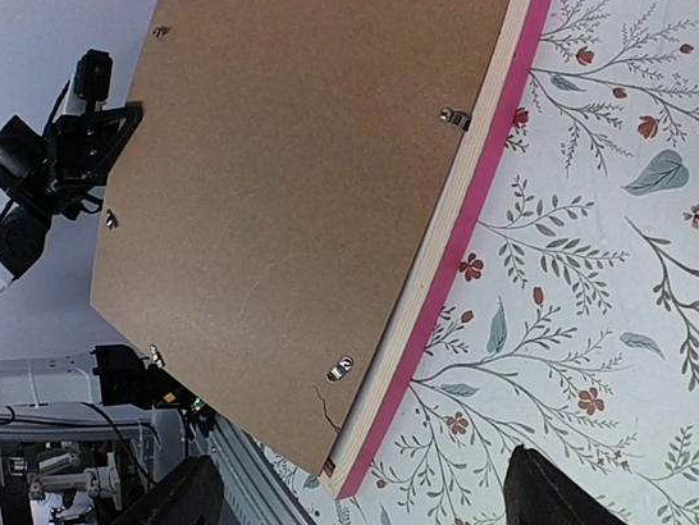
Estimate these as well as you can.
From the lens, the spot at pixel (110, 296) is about 39 centimetres away.
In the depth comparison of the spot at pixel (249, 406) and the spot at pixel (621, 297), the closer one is the spot at pixel (621, 297).
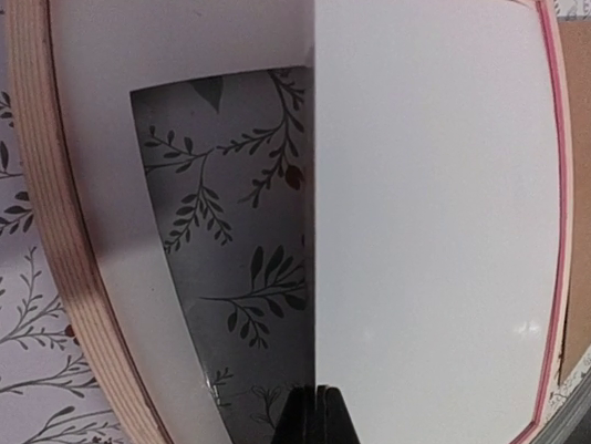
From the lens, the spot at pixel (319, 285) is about 16 centimetres away.
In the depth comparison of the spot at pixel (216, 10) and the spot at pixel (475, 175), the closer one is the spot at pixel (216, 10).
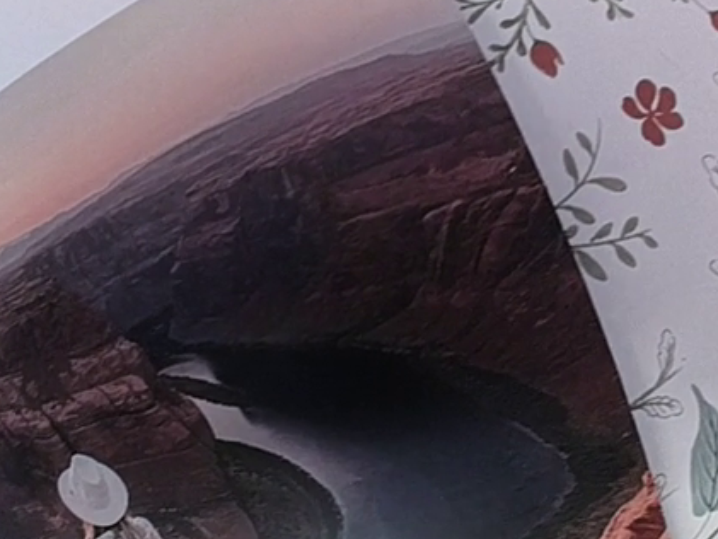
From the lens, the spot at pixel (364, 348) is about 14 centimetres away.
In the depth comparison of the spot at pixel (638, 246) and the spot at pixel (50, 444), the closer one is the spot at pixel (638, 246).
